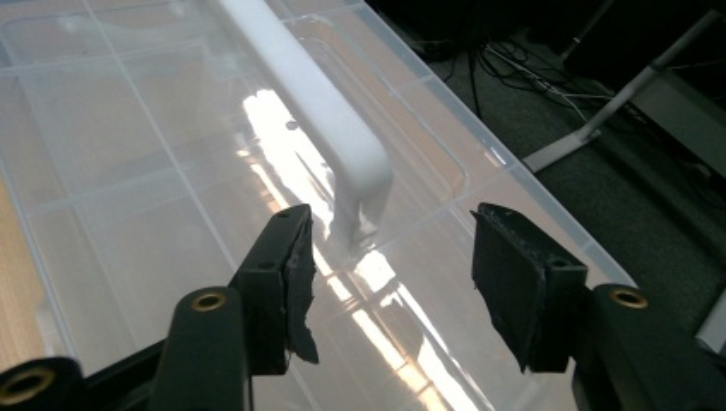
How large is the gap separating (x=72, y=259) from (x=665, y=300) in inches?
62.55

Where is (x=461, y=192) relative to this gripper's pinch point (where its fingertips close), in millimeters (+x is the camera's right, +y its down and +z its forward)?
(93, -20, 270)

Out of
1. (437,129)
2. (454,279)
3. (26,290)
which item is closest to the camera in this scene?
(26,290)

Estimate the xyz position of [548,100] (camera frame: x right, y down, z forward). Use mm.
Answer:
(841, -475, 1670)

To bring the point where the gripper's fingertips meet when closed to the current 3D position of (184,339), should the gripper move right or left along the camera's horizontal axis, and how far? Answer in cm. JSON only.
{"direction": "left", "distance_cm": 3.6}

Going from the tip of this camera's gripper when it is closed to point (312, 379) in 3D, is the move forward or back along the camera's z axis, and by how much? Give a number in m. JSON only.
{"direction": "forward", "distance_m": 0.153}

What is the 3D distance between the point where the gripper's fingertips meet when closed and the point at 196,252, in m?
0.225

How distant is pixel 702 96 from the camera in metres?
1.220

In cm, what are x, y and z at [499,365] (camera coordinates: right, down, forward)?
(11.0, 12.9, 29.8)

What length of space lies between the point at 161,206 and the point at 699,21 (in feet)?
4.962

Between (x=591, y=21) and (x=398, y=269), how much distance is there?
1.910m

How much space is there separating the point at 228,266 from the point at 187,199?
0.227 ft

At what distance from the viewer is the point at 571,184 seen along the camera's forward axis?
4.670ft

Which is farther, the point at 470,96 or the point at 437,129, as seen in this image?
the point at 470,96

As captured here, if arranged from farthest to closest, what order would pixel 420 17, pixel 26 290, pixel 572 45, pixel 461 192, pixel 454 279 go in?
pixel 572 45
pixel 420 17
pixel 461 192
pixel 454 279
pixel 26 290

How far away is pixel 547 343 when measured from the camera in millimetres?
75

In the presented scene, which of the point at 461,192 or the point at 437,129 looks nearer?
the point at 461,192

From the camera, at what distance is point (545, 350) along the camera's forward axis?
76 millimetres

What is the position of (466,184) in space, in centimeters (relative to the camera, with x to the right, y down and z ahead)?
(10.9, -2.2, 39.0)

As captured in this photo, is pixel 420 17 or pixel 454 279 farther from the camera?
pixel 420 17

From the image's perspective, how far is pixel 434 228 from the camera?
353 mm

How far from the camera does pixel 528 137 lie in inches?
59.36

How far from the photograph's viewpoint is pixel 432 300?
0.316m

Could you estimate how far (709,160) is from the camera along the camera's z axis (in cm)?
125.4

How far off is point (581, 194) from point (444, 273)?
51.95 inches

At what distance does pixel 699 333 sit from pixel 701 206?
0.630 m

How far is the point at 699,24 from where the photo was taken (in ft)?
3.613
